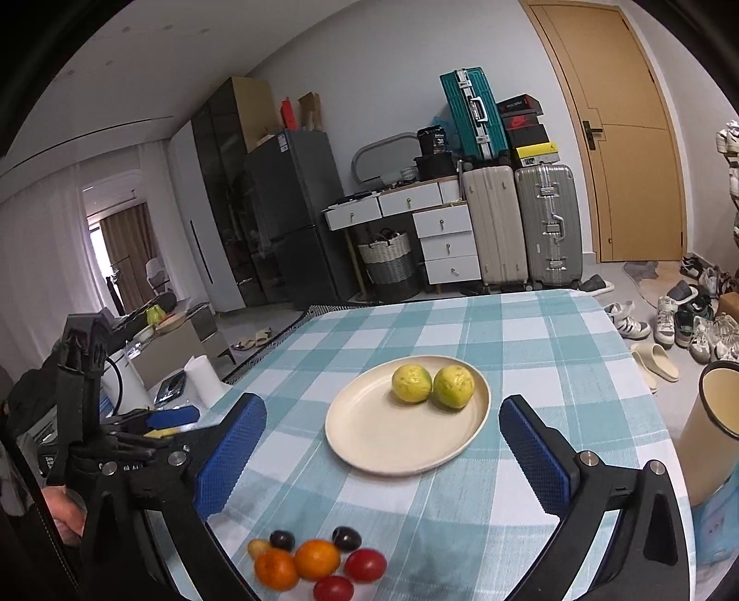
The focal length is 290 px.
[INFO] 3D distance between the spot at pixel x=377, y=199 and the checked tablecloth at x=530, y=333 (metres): 1.55
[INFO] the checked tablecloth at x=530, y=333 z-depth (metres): 0.42
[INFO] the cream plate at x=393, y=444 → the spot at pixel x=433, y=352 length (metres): 0.19
